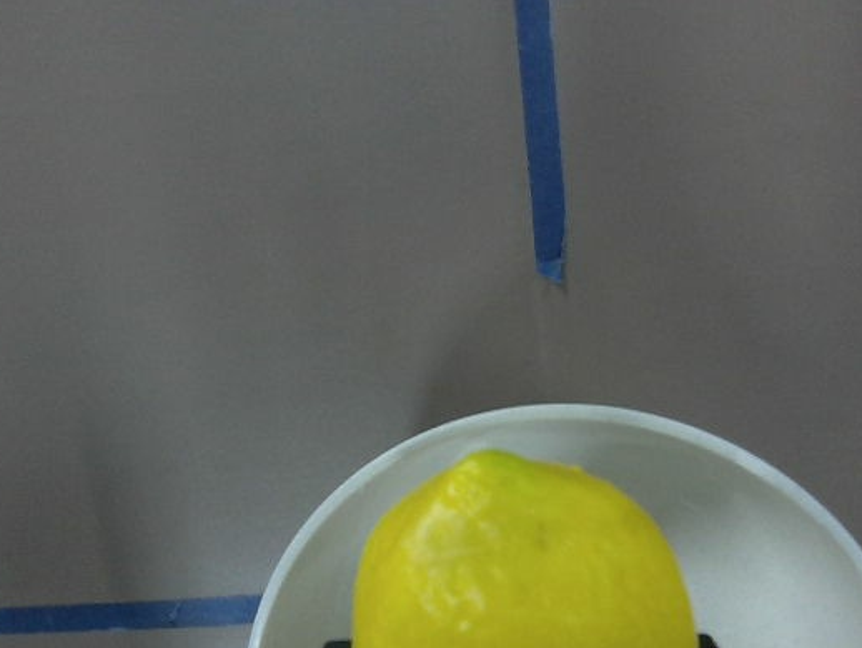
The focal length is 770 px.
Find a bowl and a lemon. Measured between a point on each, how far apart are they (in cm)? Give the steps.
Bowl: at (796, 605), depth ≈ 21.9 cm
Lemon: at (526, 647), depth ≈ 12.1 cm
Gap across the image ≈ 8.8 cm
Depth gap = 21.9 − 12.1 = 9.8 cm
Total distance = √(gap across the image² + depth gap²) = √(8.8² + 9.8²) = 13.2 cm
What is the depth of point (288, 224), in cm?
23.2
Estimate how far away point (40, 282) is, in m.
0.248
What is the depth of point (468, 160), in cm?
22.1
